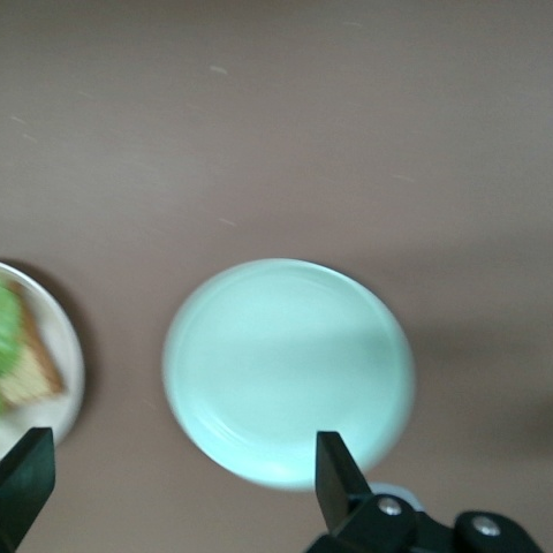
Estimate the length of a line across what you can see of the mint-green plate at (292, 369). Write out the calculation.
Actual size ≈ 19.8 cm
Opposite edges: (238, 474), (339, 273)
Apparent size = √((339 - 238)² + (474 - 273)²) = 225 px
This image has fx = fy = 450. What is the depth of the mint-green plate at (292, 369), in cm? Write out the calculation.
Distance = focal length × actual size / apparent size = 450 × 19.8 / 225 = 39.6 cm
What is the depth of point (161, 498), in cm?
43.6
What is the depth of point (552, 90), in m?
0.332
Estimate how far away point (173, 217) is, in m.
0.393
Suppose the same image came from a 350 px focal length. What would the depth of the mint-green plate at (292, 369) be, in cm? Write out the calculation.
Distance = focal length × actual size / apparent size = 350 × 19.8 / 225 = 30.8 cm
